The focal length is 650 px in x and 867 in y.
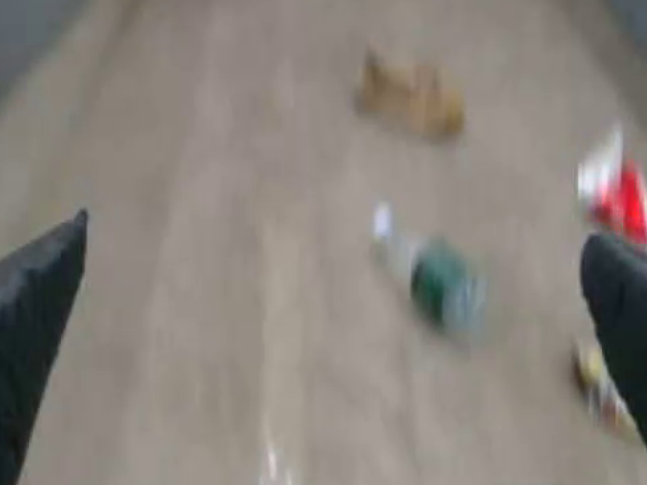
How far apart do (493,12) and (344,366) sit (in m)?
0.96

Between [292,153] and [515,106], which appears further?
[515,106]

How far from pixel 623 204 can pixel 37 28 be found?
987 mm

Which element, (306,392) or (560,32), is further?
(560,32)

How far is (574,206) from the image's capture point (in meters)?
0.99

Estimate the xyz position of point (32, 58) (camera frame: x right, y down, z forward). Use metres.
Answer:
(-0.513, -0.244, 1.114)

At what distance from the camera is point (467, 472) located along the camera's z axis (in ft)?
2.15

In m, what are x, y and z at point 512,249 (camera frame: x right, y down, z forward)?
(0.259, 0.007, 0.907)

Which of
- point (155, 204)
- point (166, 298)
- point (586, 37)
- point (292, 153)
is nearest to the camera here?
point (166, 298)

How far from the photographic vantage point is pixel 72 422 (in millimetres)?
638

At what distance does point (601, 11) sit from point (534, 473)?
3.746ft

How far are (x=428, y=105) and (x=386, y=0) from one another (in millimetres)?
465

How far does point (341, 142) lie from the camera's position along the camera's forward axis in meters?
1.05

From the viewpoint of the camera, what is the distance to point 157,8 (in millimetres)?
1325

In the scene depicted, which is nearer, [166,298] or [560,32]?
[166,298]

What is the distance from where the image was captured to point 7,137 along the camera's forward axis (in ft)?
3.16

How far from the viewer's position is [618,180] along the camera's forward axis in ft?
3.25

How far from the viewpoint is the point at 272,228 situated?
2.899 feet

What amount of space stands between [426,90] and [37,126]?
0.62 metres

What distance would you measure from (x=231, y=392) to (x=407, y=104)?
549 mm

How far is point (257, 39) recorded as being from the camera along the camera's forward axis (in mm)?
1272

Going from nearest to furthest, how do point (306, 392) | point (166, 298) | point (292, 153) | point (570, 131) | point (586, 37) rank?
1. point (306, 392)
2. point (166, 298)
3. point (292, 153)
4. point (570, 131)
5. point (586, 37)

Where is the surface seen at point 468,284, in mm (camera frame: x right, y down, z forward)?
(165, 35, 752)
